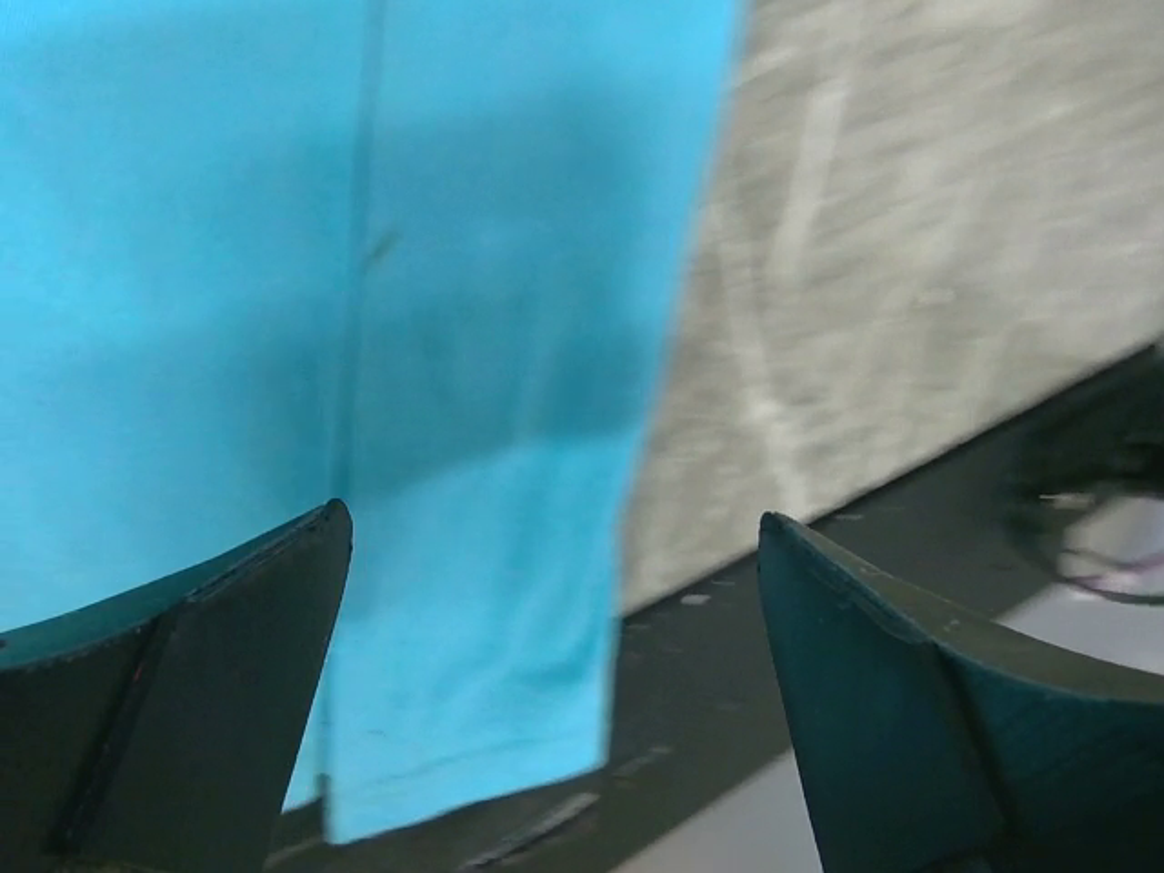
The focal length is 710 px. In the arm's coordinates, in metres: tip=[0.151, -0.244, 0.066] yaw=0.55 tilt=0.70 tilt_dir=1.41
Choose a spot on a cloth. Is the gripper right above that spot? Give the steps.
Cloth: at (350, 246)
Going straight down, the gripper lands at: (458, 437)
Gap right in the picture ≈ -0.024 m
Gap up in the picture ≈ 0.052 m
Picture right, in the arm's axes = (cos(yaw), sin(yaw)) = (cos(0.55), sin(0.55)) = (0.853, 0.523)
Picture up, in the arm's axes = (-sin(yaw), cos(yaw)) = (-0.523, 0.853)
Move = gap right · picture right + gap up · picture up = -0.024 · (0.853, 0.523) + 0.052 · (-0.523, 0.853) = (-0.048, 0.032) m
Goal = tip + move = (0.151, -0.244) + (-0.048, 0.032) = (0.103, -0.212) m
Length of the move = √((-0.048)² + 0.032²) = 0.058 m
Lined up (within 0.02 m)? 0.058 ≥ 0.02, so no
